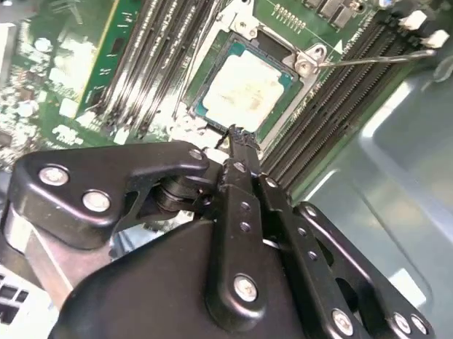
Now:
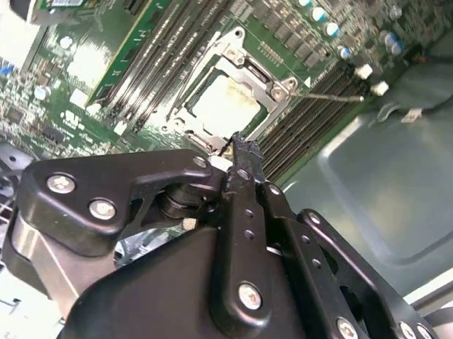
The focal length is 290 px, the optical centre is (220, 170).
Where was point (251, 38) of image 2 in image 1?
[263, 3]
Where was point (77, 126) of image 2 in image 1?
[74, 141]
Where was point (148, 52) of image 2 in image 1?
[139, 41]
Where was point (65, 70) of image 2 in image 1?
[47, 78]
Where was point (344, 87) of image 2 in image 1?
[386, 46]
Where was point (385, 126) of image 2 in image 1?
[447, 87]
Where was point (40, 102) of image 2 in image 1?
[28, 119]
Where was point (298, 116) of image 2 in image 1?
[331, 91]
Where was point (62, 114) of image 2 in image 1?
[55, 130]
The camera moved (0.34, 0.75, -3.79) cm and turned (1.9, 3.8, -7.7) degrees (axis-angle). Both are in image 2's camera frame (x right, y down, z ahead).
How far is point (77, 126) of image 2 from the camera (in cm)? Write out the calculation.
Match in image 1: (74, 141)
Lens distortion: small
Without the rotation = (74, 141) rotated by (-1.9, -3.8, 7.7) degrees = (55, 129)
Disparity in x = 55 - 77 = -22 px
Pixels from centre = 55 - 220 = -165 px
Depth = (focal length · move right - pixels from centre · move ahead) / disparity = (290 · 0.34 - (-165) · (-3.79)) / (-22) = (98.6 - 625.35) / (-22) = -526.75 / (-22) = 23.9 cm
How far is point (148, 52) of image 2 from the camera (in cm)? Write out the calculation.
Match in image 1: (139, 41)
Lens distortion: small
Without the rotation = (139, 41) rotated by (-1.9, -3.8, 7.7) degrees = (137, 39)
Disparity in y = 39 - 52 = -13 px
Pixels from centre = 39 - 170 = -131 px
Depth = (focal length · move down - pixels from centre · move ahead) / disparity = (290 · 0.75 - (-131) · (-3.79)) / (-13) = (217.5 - 496.49) / (-13) = -278.99 / (-13) = 21.5 cm
